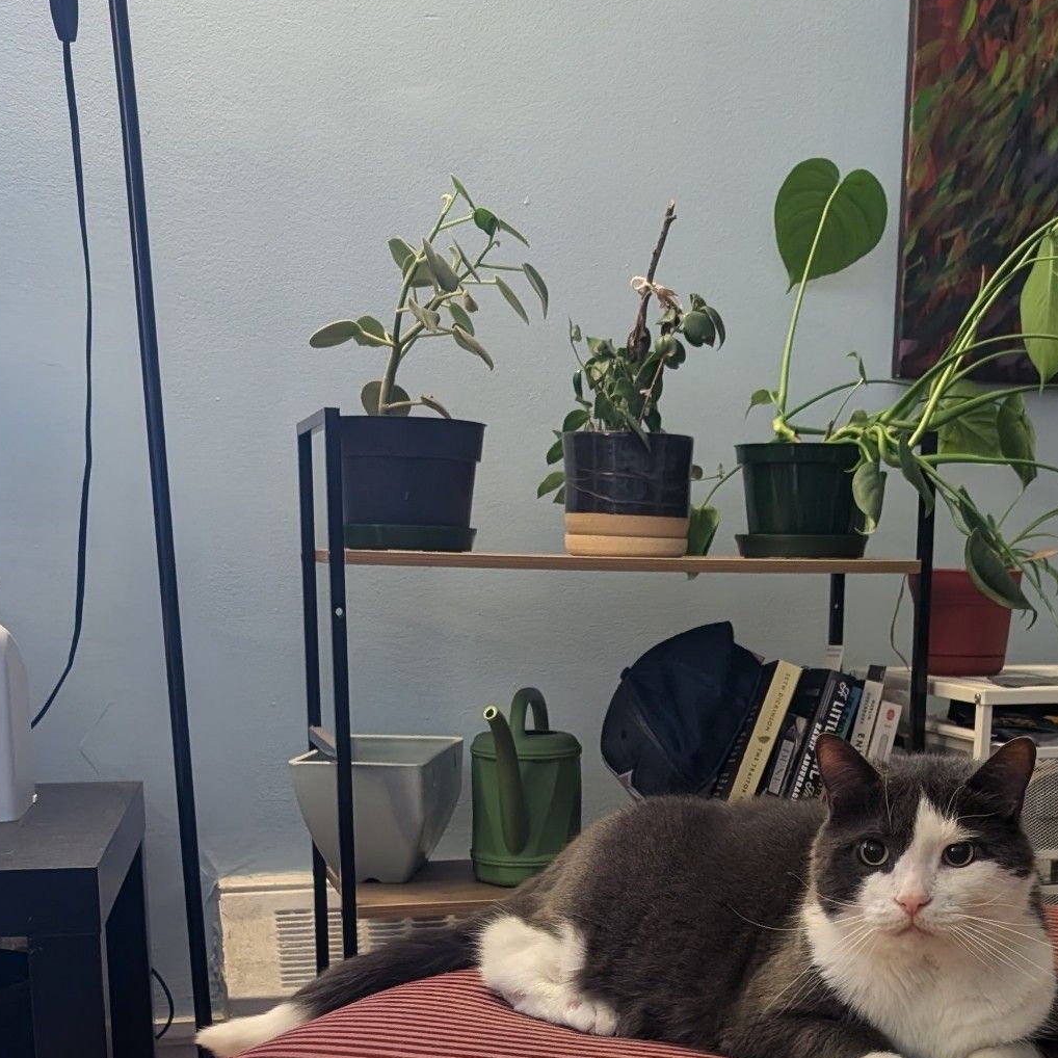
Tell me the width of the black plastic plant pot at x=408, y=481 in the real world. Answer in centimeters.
around 14.7 cm

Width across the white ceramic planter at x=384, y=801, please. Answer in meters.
around 0.166 m

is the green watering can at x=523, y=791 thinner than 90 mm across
no

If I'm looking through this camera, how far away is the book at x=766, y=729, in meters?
around 2.023 m

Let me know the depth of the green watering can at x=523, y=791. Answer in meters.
around 1.981 m

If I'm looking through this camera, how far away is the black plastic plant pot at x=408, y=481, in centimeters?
around 190.9 cm

